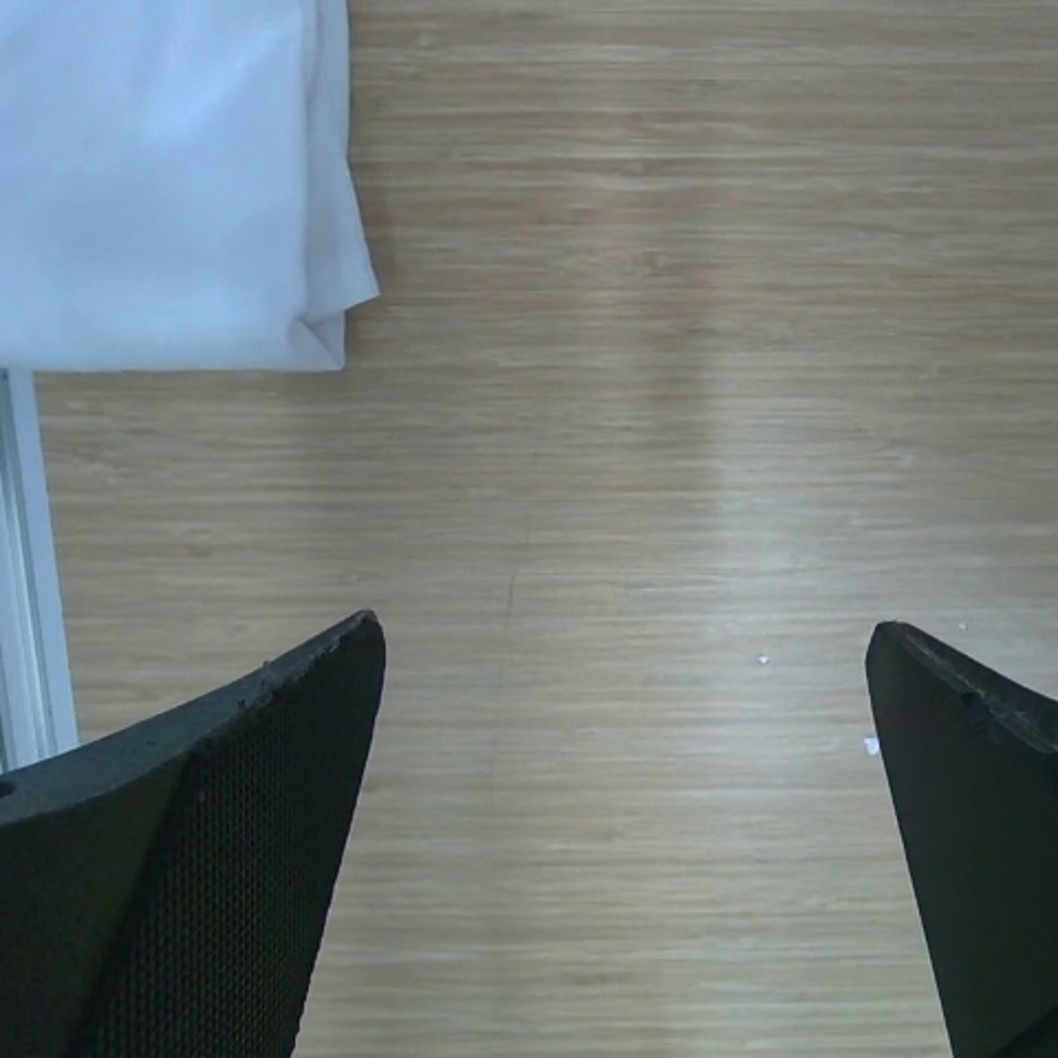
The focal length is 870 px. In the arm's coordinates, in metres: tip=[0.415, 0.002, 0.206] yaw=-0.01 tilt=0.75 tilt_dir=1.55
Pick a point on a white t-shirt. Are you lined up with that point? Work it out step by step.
White t-shirt: at (133, 179)
Spot straight below the gripper: (635, 518)
Offset right in the image: about -0.167 m
Offset up in the image: about 0.118 m
Image right, in the arm's axes = (cos(yaw), sin(yaw)) = (cos(-0.01), sin(-0.01)) = (1.000, -0.010)
Image up, in the arm's axes = (-sin(yaw), cos(yaw)) = (0.010, 1.000)
Move = offset right * image right + offset up * image up = -0.167 * (1.000, -0.010) + 0.118 * (0.010, 1.000) = (-0.166, 0.120) m
New position = tip + move = (0.415, 0.002) + (-0.166, 0.120) = (0.249, 0.122) m
Length of the move = sqrt((-0.166)^2 + 0.120^2) = 0.205 m
Lined up (within 0.02 m)? 0.205 >= 0.02, so no
